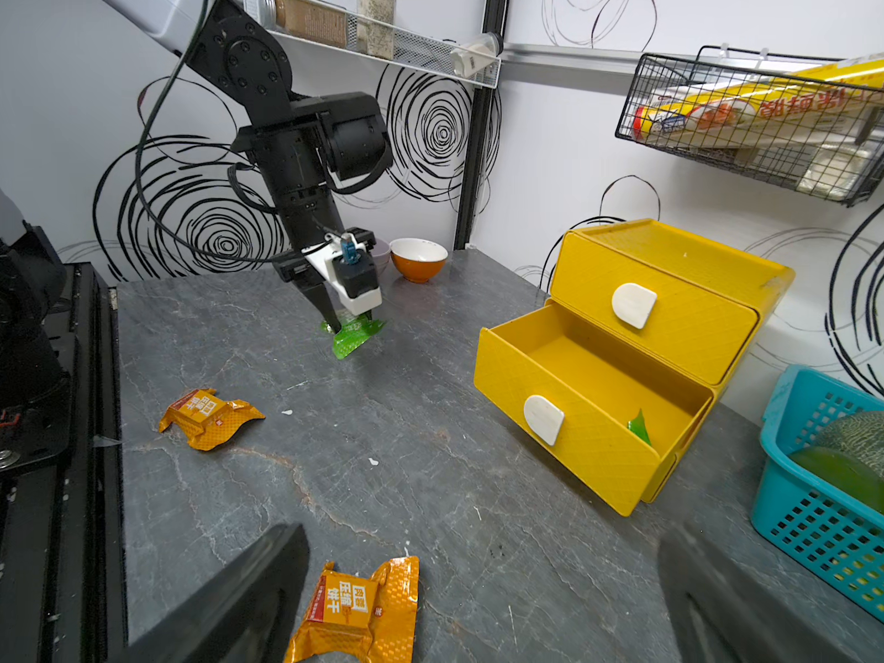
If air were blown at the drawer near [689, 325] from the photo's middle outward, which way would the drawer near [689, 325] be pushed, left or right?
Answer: Right.
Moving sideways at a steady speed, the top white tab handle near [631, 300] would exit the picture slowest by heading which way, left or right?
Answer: Left.
